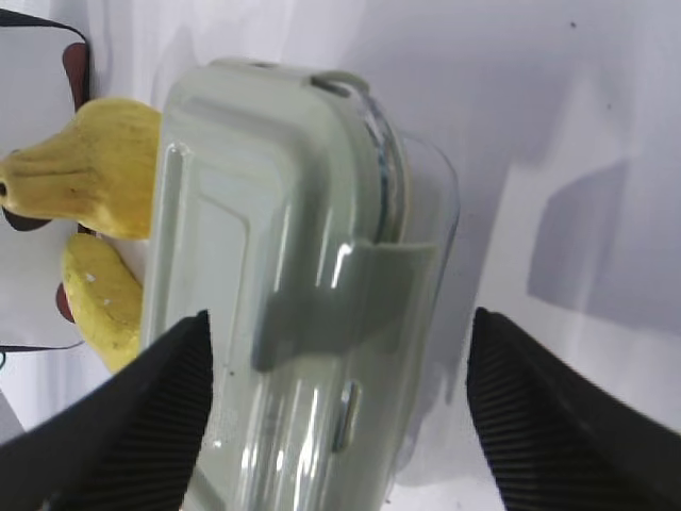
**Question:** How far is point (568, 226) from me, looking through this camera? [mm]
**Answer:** 134 millimeters.

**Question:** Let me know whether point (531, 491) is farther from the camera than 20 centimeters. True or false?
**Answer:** False.

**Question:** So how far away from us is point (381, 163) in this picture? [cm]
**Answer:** 11.5 centimeters.

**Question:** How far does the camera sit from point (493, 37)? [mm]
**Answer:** 148 millimeters.

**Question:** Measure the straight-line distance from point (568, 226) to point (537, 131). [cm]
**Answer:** 2.7 centimeters.

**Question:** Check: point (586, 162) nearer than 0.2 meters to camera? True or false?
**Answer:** True.

